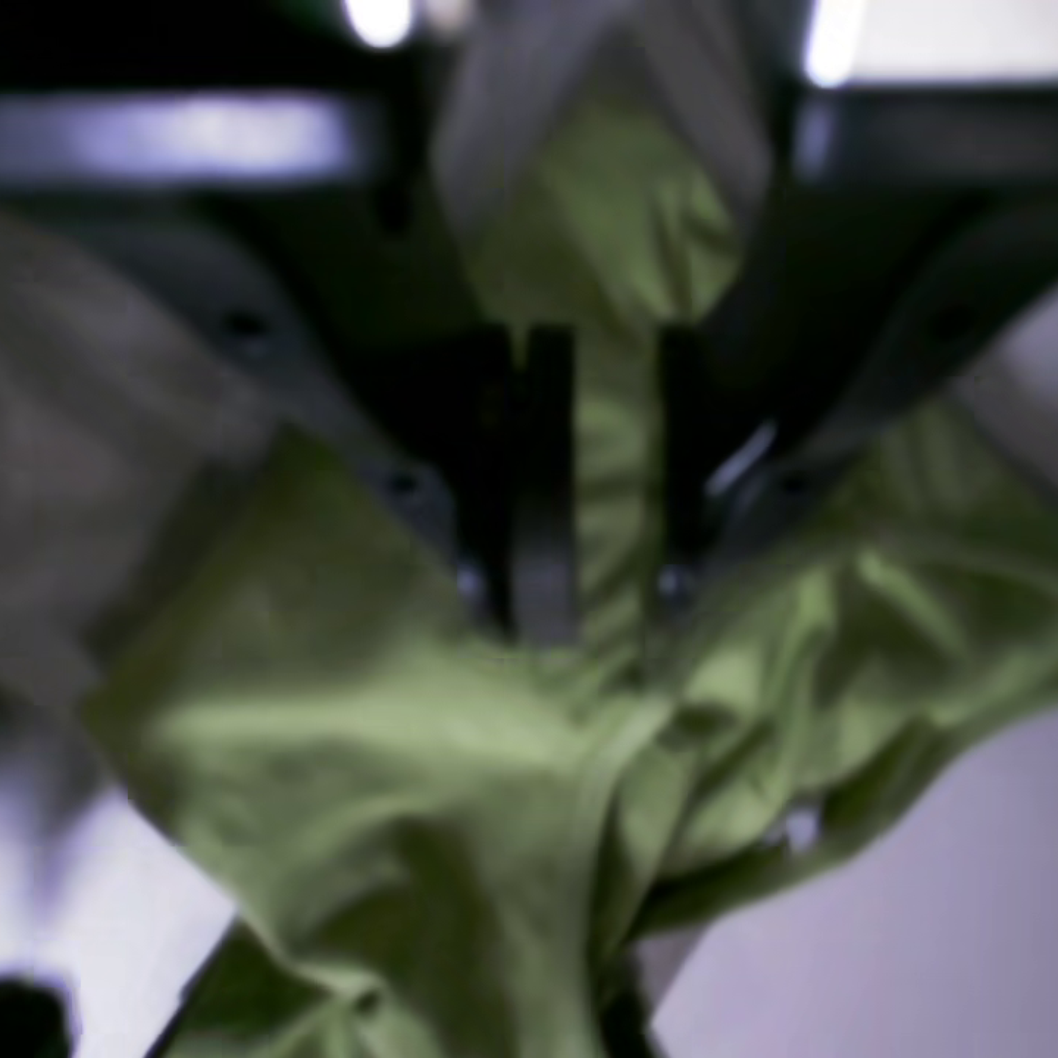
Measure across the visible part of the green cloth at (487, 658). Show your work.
True size: about 18.8 cm
Endpoints: (277, 458), (744, 902)
Size in the image = sqrt((744 - 277)^2 + (902 - 458)^2) = 644 px
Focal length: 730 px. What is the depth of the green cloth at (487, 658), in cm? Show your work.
Depth = focal length * true size / size in the image = 730 * 18.8 / 644 = 21.3 cm
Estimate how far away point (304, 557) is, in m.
0.19
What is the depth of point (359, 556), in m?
0.19
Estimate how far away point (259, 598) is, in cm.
19.4
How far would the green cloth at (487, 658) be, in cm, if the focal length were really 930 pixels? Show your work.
Depth = focal length * true size / size in the image = 930 * 18.8 / 644 = 27.1 cm
